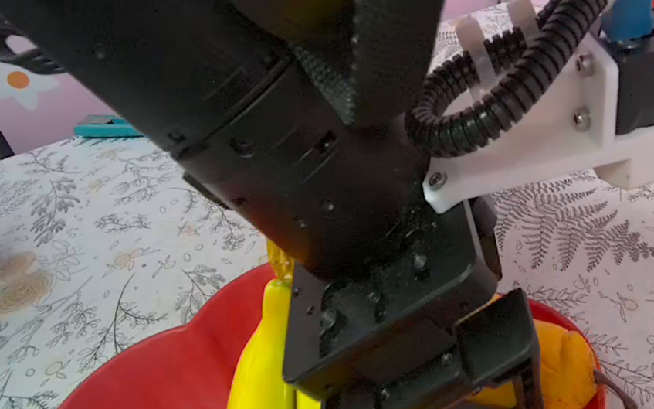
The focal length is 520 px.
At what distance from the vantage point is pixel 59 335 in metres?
0.416

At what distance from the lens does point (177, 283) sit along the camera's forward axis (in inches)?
16.81

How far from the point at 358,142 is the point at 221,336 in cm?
20.8

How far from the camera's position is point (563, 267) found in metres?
0.333

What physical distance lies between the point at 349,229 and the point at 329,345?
0.030m

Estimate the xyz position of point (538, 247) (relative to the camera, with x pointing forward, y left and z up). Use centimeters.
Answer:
(35.5, -15.3, -3.0)

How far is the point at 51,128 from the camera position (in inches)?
29.10

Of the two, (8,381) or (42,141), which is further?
(42,141)

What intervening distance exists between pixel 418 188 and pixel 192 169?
0.175 feet

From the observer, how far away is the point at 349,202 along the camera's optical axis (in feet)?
0.445

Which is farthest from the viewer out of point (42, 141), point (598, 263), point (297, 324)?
point (42, 141)

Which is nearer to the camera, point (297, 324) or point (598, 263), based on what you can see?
point (297, 324)

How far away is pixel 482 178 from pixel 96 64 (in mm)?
87

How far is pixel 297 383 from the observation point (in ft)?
0.497

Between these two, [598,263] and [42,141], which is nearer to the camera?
[598,263]

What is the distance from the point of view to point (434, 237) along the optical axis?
138 millimetres

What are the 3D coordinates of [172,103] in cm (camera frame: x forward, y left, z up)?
(12.0, 3.0, 2.0)

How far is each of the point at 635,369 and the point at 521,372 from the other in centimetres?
17.6

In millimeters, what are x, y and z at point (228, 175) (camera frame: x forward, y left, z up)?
(130, 20, 7)

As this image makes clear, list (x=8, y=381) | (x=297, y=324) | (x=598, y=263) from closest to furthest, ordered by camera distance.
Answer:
(x=297, y=324) → (x=598, y=263) → (x=8, y=381)

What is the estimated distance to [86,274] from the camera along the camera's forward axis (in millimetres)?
465

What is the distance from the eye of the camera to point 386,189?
0.444 feet

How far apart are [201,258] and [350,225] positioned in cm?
32.1
